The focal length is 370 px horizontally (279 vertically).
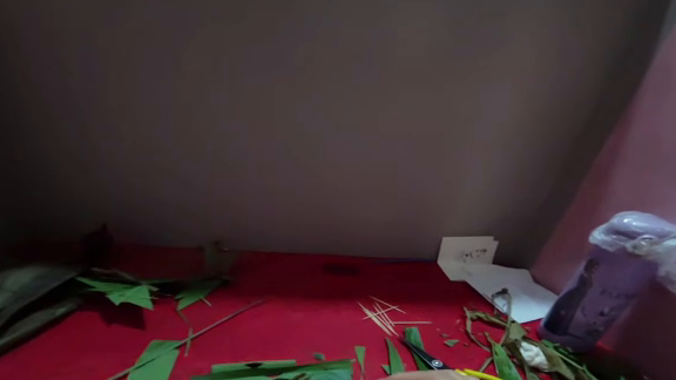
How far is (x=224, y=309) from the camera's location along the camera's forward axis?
0.427m

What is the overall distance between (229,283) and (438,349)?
0.942 feet

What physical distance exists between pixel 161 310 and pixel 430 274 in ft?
1.291

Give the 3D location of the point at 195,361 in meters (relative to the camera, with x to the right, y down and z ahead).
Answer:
(-0.140, 0.223, 0.335)

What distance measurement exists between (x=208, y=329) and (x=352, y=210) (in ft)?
1.187

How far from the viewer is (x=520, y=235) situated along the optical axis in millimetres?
618

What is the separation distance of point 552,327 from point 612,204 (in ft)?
0.759

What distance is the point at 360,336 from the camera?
0.388 meters

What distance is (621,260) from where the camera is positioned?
0.343 m

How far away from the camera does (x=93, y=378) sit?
0.303 metres

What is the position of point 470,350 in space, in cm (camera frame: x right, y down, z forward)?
(15.5, 24.8, 37.7)

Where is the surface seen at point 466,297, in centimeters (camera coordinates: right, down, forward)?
(18.8, 20.5, 48.9)

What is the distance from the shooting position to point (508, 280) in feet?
1.774

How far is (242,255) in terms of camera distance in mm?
560

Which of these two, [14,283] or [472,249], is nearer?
[14,283]

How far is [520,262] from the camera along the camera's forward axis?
0.618 metres

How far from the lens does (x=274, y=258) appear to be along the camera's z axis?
568 millimetres

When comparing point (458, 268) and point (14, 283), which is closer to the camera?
point (14, 283)

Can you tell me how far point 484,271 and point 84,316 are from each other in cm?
56.1

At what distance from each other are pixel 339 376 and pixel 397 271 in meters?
0.292
